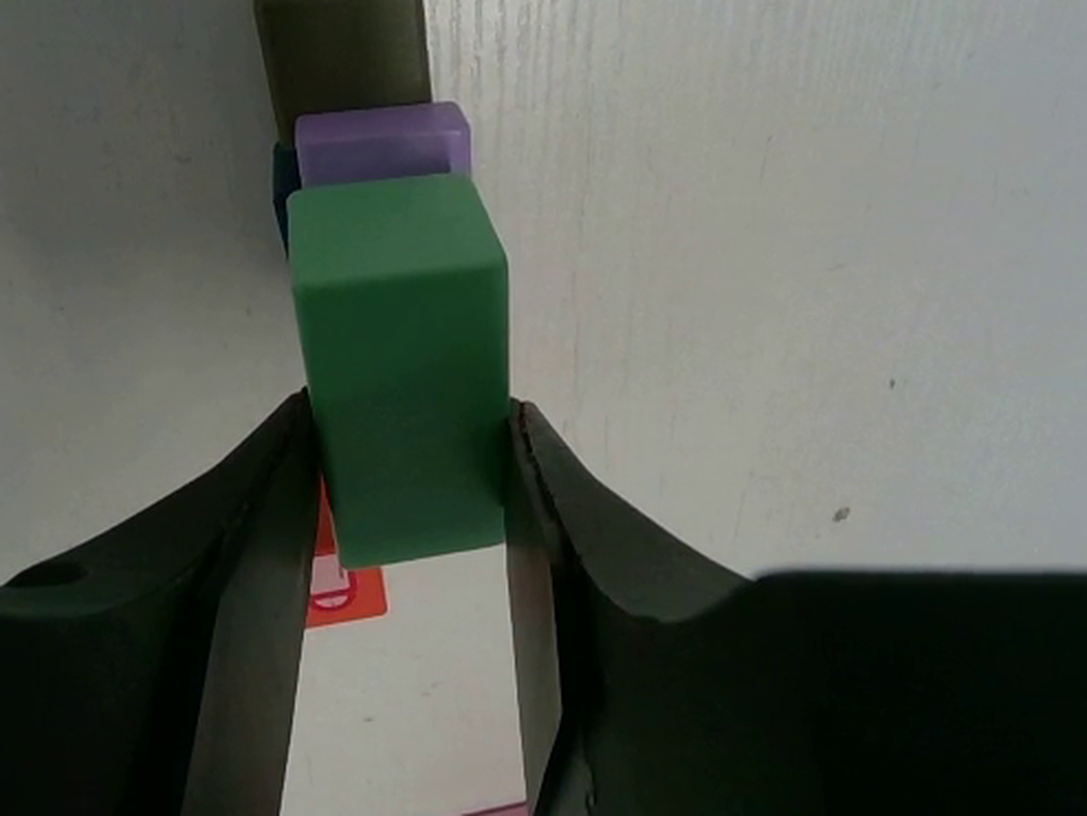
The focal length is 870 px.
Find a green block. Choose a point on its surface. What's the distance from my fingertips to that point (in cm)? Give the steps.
Where the fingertips would meet: pixel (417, 414), depth ≈ 14.9 cm
Green block: pixel (397, 260), depth ≈ 12.2 cm
Forward = object depth − fingertip depth = 12.2 − 14.9 = -2.7 cm
Right of the fingertips ≈ -0.2 cm
Down from the fingertips ≈ -2.5 cm
Distance = √(forward² + right² + down²) = √((-2.7)² + (-0.2)² + (-2.5)²) = 3.7 cm
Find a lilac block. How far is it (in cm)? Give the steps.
Position in the image: (412, 139)
Edges: (298, 150), (469, 137)
Size in the image = √((469 − 298)² + (150 − 137)²) = 171 px
True size ≈ 2.9 cm
Depth = focal length × true size / size in the image = 870 × 2.9 / 171 = 14.8 cm
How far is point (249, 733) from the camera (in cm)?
9.3
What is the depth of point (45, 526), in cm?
23.8
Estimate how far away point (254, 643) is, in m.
0.094
